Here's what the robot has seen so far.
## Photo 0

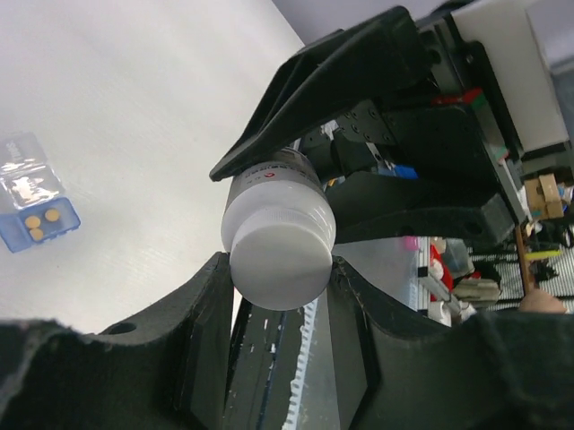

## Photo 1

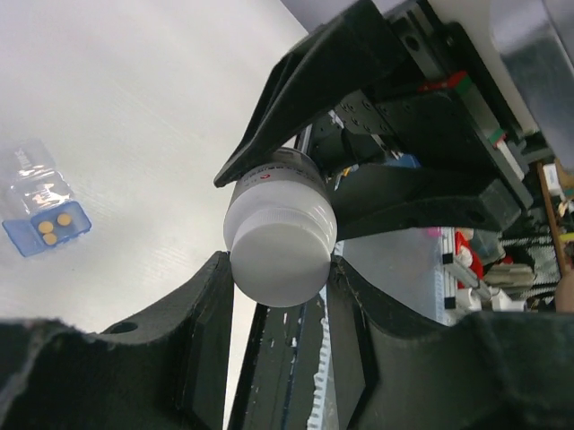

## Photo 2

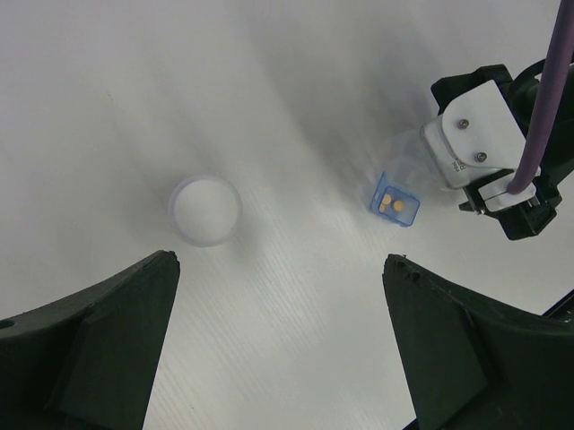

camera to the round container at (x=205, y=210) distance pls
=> about 21.3 cm
